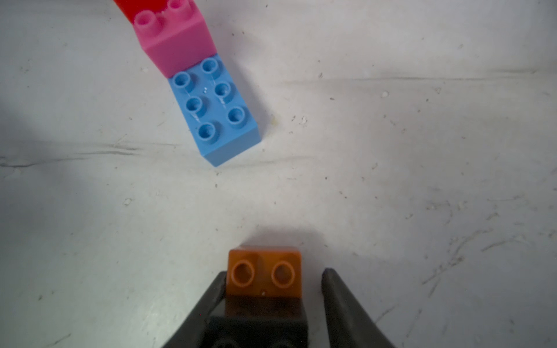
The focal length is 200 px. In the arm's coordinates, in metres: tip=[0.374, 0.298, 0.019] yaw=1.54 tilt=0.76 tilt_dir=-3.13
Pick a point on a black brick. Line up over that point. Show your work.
Black brick: pixel (258, 328)
Going straight down, the gripper lands at: (276, 281)
Offset right in the picture ≈ -0.004 m
Offset up in the picture ≈ -0.006 m
Picture right, in the arm's axes = (cos(yaw), sin(yaw)) = (cos(1.54), sin(1.54)) = (0.031, 1.000)
Picture up, in the arm's axes = (-sin(yaw), cos(yaw)) = (-1.000, 0.031)
Move = offset right × picture right + offset up × picture up = -0.004 × (0.031, 1.000) + (-0.006) × (-1.000, 0.031) = (0.006, -0.004) m
New position = tip + move = (0.374, 0.298) + (0.006, -0.004) = (0.380, 0.294) m
Distance to move = √(0.006² + (-0.004)²) = 0.007 m
Lined up to begin with (within 0.02 m)? 0.007 < 0.02, so yes
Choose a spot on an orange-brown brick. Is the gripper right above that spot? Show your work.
Orange-brown brick: pixel (264, 271)
Going straight down, the gripper lands at: (276, 281)
Offset right in the picture ≈ -0.004 m
Offset up in the picture ≈ 0.007 m
Picture right, in the arm's axes = (cos(yaw), sin(yaw)) = (cos(1.54), sin(1.54)) = (0.031, 1.000)
Picture up, in the arm's axes = (-sin(yaw), cos(yaw)) = (-1.000, 0.031)
Move = offset right × picture right + offset up × picture up = -0.004 × (0.031, 1.000) + 0.007 × (-1.000, 0.031) = (-0.007, -0.004) m
New position = tip + move = (0.374, 0.298) + (-0.007, -0.004) = (0.367, 0.294) m
Distance to move = √((-0.007)² + (-0.004)²) = 0.008 m
Lined up (within 0.02 m)? 0.008 < 0.02, so yes
